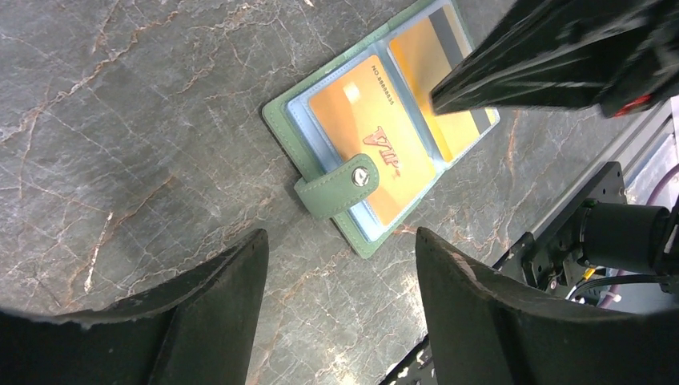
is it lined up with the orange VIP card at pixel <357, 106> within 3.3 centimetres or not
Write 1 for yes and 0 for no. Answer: 1
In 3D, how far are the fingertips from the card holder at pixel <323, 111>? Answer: 7.0 centimetres
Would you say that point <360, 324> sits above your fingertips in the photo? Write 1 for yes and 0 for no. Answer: 0
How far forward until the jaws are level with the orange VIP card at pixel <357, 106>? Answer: 7.8 centimetres
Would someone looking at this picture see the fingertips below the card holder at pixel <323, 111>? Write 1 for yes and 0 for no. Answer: 1
